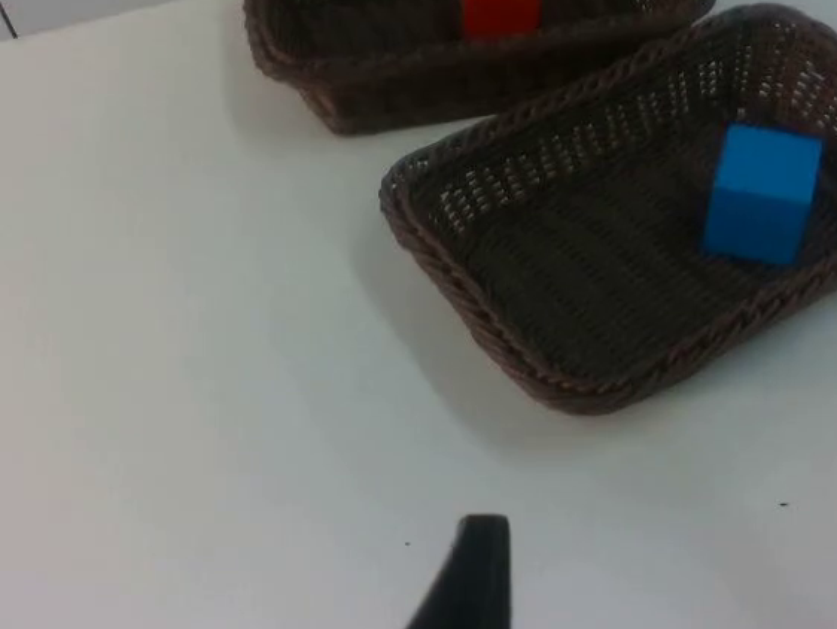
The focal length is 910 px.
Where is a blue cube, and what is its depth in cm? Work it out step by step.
Position in the image: (760, 204)
Opposite edges: (749, 258), (774, 131)
Apparent span = √((774 - 749)² + (258 - 131)²) = 129 px
Physical span ≈ 6.9 cm
Depth = focal length × physical span / apparent span = 910 × 6.9 / 129 = 48.7 cm
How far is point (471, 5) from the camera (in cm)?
59.3
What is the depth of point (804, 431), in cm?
45.5
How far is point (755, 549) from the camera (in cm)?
41.7
